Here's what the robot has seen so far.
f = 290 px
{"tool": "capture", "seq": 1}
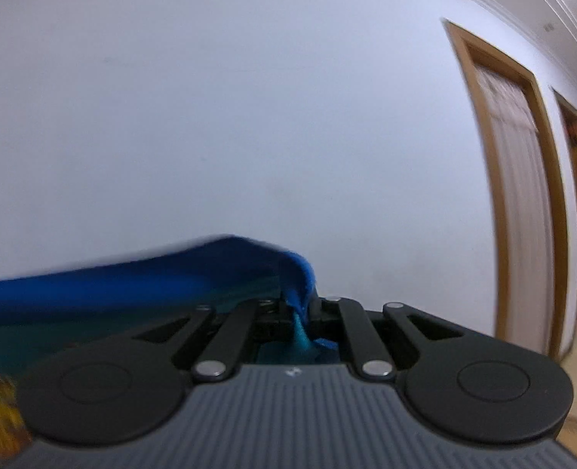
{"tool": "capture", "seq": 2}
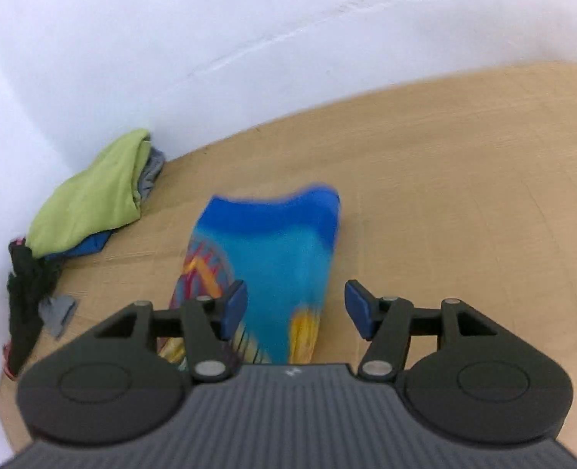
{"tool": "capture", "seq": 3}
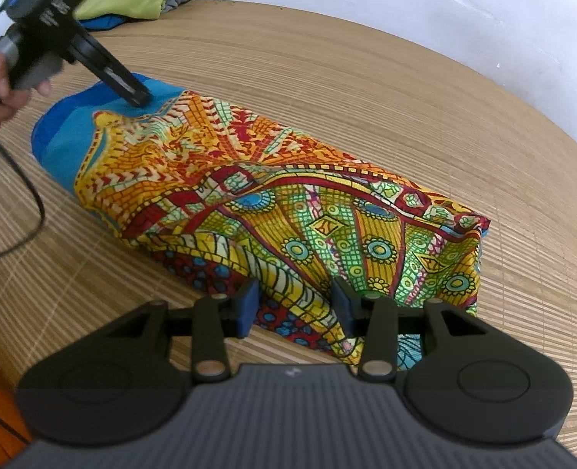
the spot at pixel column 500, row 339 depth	0.059 m.
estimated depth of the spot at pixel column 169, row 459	0.033 m.
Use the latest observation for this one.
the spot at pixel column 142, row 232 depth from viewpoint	0.162 m.
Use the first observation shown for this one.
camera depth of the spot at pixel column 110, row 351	0.061 m.
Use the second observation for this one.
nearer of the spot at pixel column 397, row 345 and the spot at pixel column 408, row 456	The spot at pixel column 408, row 456.
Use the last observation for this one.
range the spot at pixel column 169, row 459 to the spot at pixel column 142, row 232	0.153 m.
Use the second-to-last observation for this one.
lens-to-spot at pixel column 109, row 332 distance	0.073 m.
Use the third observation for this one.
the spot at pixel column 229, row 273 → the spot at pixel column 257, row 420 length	0.116 m.
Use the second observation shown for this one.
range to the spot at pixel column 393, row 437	0.040 m.
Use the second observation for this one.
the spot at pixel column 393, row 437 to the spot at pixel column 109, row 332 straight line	0.083 m.
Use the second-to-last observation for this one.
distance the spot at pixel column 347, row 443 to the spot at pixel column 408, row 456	0.012 m.
